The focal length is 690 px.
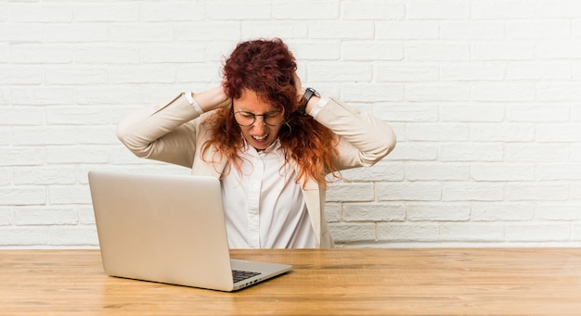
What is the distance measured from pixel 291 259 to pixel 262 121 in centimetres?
53

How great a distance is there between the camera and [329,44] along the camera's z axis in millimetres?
2729

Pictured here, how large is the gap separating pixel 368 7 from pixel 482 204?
0.93 meters

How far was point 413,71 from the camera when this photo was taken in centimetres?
275

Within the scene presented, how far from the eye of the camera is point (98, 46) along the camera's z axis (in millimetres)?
2756

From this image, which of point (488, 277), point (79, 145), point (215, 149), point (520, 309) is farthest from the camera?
point (79, 145)

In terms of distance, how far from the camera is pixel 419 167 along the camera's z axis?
2793 millimetres

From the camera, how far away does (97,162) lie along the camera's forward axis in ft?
9.17

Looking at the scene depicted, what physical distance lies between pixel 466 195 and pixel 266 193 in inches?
36.7

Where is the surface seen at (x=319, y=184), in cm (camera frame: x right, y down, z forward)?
(10, 9, 233)

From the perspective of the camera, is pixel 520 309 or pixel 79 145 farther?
pixel 79 145

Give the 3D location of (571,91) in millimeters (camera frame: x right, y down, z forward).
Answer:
(1128, -269, 2775)

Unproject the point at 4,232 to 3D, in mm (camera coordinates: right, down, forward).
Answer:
(-1182, 307, 2852)

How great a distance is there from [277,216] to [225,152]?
28 centimetres

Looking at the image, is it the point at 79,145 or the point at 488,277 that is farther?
the point at 79,145

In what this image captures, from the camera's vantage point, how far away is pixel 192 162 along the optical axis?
2.54 metres

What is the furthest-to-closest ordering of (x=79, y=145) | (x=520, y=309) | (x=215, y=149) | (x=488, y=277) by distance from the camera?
(x=79, y=145), (x=215, y=149), (x=488, y=277), (x=520, y=309)

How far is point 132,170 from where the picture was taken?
2.79 meters

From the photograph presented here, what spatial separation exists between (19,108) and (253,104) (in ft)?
3.88

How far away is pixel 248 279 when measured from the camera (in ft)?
4.99

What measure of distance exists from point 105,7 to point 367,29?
41.0 inches

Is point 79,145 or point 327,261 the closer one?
point 327,261

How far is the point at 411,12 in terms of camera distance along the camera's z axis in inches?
108
